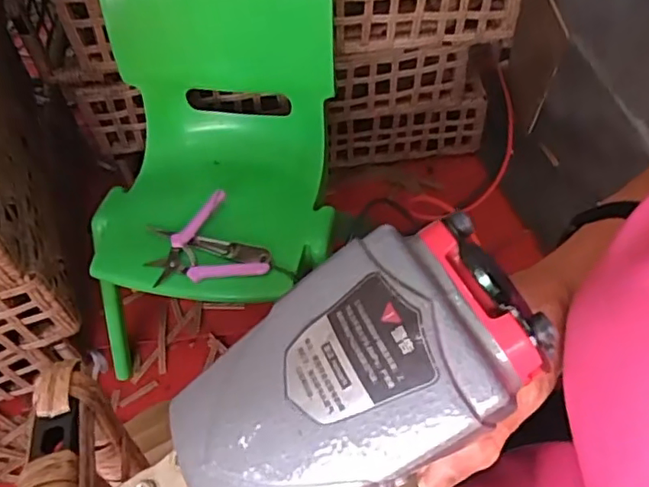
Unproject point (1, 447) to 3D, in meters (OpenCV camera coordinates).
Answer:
(-0.478, 0.303, 0.865)

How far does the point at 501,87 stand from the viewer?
116.3 cm

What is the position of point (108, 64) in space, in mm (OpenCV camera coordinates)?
(-319, -264, 890)

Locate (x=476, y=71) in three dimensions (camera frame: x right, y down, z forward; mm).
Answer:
(286, -324, 1136)

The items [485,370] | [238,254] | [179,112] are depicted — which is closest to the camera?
[485,370]

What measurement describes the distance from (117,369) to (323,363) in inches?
33.94

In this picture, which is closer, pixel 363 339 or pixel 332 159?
pixel 363 339

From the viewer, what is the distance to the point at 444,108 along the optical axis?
1.08 meters

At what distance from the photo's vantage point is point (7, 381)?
859 mm

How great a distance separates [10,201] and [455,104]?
0.74m

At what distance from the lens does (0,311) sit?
2.281 ft

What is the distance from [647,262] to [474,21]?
736mm

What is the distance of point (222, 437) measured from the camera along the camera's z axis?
161mm

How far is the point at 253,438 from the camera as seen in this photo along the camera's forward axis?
0.16 metres

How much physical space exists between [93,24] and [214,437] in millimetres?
808

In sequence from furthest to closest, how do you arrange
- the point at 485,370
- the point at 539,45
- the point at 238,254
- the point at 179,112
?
the point at 539,45
the point at 179,112
the point at 238,254
the point at 485,370

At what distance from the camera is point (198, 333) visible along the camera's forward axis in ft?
3.19

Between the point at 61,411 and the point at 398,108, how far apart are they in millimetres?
917

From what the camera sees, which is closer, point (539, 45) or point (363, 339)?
point (363, 339)

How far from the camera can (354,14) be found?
85.5 cm

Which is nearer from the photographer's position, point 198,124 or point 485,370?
point 485,370

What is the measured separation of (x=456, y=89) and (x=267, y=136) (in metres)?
0.39

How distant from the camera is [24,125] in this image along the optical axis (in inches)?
45.01
